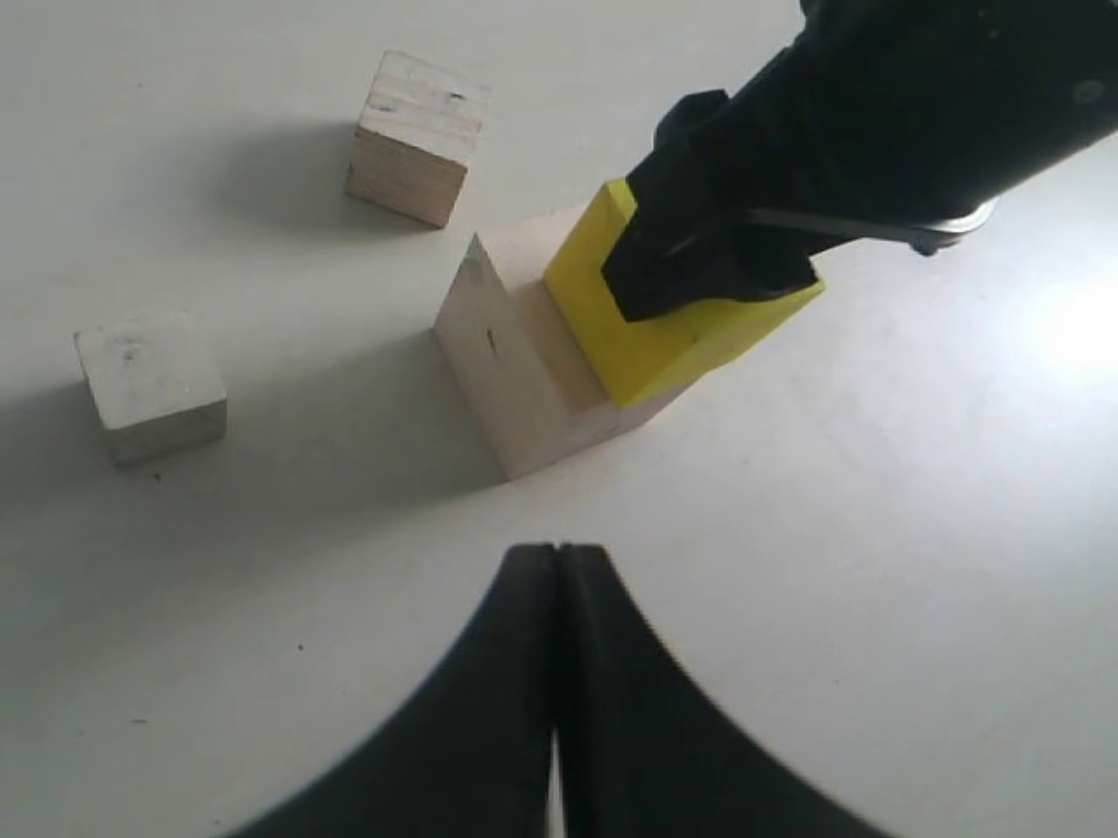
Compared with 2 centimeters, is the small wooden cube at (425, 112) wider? yes
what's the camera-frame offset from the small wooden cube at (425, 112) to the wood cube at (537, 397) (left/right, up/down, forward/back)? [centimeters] right 5.0, then down 12.3, then back 5.8
